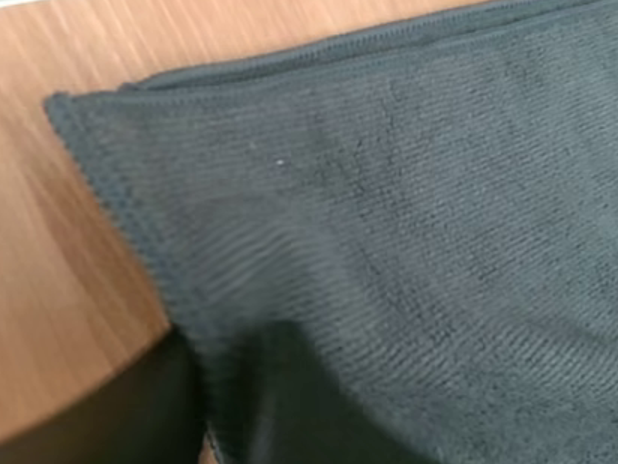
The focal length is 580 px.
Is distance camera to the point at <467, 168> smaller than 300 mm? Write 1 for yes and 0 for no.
1
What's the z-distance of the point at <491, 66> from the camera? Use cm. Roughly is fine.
around 19 cm
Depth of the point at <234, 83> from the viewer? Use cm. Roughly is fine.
around 15 cm
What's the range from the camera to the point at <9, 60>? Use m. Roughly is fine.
around 0.13 m
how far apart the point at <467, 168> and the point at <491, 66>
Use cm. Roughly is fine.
around 4 cm
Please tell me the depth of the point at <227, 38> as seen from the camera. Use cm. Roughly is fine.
around 16 cm
